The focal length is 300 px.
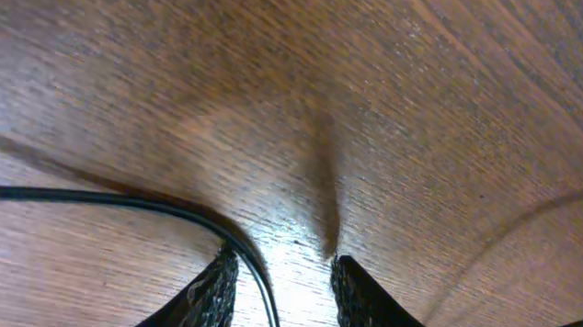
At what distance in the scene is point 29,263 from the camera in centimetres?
8.5

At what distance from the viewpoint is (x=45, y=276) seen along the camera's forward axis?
0.288 ft

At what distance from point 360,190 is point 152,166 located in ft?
0.20

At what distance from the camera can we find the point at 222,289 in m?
0.08

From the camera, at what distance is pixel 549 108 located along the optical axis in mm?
91

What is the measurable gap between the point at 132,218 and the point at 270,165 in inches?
1.65

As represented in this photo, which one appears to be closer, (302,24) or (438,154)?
(302,24)

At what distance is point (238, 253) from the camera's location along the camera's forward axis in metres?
0.10

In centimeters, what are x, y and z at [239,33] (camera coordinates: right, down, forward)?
(-1.2, -3.0, 6.8)

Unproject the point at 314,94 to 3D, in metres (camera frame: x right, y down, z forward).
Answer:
(0.006, -0.018, 0.077)

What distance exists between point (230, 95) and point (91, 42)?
3.1 cm

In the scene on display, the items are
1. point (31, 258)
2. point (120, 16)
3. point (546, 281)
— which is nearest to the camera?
point (120, 16)

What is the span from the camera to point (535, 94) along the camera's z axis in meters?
0.09

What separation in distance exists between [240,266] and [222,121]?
5.0 cm

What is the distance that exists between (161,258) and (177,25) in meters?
0.07

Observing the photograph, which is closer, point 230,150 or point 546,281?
point 230,150

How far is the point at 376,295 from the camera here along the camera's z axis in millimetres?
68

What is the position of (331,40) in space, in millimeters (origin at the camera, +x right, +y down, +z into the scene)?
(10, -30, 72)

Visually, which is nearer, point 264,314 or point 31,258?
point 31,258

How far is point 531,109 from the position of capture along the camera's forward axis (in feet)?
0.30

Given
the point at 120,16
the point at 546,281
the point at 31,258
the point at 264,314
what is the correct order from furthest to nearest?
the point at 546,281 → the point at 264,314 → the point at 31,258 → the point at 120,16

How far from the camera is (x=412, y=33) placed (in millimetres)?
74

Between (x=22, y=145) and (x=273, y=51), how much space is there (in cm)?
6.4
